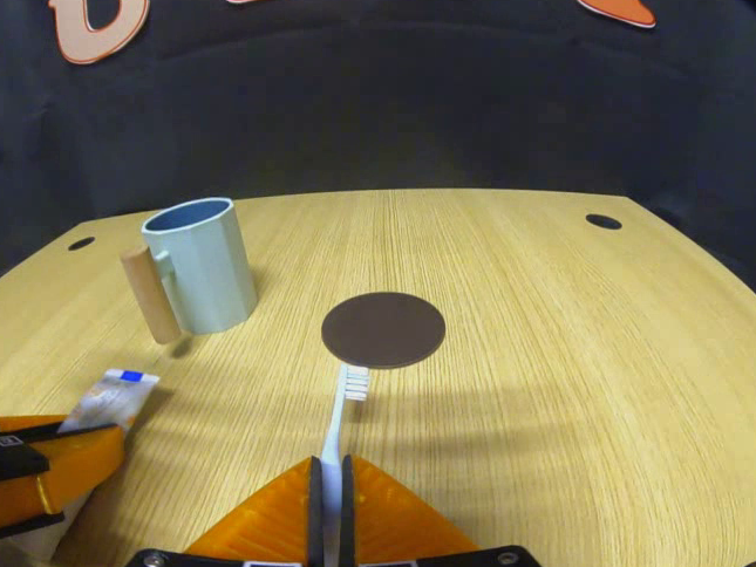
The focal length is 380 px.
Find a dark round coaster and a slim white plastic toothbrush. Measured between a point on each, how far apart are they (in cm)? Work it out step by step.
Dark round coaster: pixel (382, 328), depth ≈ 25.5 cm
Slim white plastic toothbrush: pixel (351, 375), depth ≈ 18.2 cm
Difference across the image ≈ 3.4 cm
Depth difference = 25.5 - 18.2 = 7.3 cm
Distance = sqrt(difference across the image^2 + depth difference^2) = sqrt(3.4^2 + 7.3^2) = 8.1 cm
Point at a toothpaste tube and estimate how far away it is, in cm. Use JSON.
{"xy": [111, 404], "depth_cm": 18.8}
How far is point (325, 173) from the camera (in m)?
0.536
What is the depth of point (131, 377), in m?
0.205
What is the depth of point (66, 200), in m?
0.638
